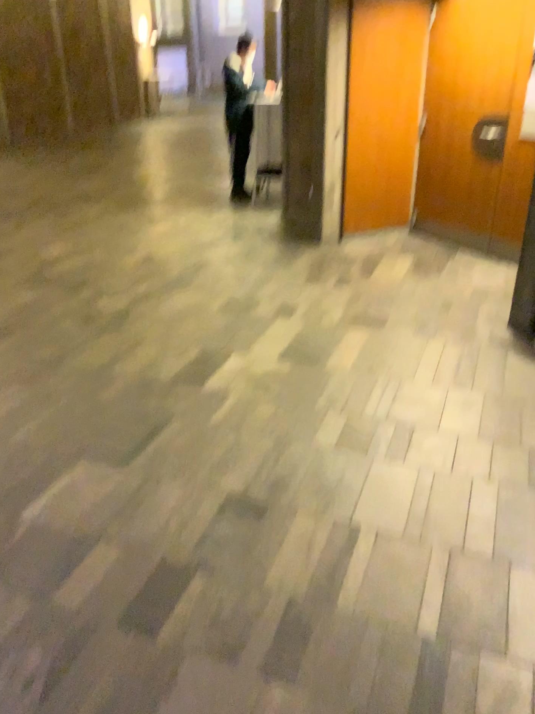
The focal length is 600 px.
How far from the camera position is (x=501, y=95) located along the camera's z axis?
4873 mm

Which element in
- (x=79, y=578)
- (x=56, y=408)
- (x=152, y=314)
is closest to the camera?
(x=79, y=578)

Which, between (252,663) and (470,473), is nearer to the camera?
(252,663)

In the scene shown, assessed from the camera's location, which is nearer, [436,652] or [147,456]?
[436,652]

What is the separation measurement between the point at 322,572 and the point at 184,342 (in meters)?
2.25

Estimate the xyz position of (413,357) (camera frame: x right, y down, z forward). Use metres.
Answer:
(0.94, 0.00, 3.86)

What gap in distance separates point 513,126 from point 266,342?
2.72 meters

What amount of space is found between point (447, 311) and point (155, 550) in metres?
3.12

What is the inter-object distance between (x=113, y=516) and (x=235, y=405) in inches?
40.4

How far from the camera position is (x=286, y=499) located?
8.45 feet

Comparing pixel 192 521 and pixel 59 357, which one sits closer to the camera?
pixel 192 521

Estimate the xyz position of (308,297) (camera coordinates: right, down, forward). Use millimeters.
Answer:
(334, -481, 4857)

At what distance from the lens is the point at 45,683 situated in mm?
1791

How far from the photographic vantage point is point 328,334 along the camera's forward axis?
4193 mm

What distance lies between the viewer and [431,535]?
2.35 meters

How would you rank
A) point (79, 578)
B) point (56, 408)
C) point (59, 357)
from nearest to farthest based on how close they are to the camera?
point (79, 578)
point (56, 408)
point (59, 357)

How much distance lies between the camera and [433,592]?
2.09 meters

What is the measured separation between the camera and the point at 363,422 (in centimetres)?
313

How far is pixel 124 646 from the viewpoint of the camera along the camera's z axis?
1.91 m

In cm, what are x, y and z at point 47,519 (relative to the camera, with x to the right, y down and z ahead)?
(-90, 66, 248)

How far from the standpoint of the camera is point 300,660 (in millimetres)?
1861

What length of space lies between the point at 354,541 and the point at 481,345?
217 cm

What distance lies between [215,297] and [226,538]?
285cm
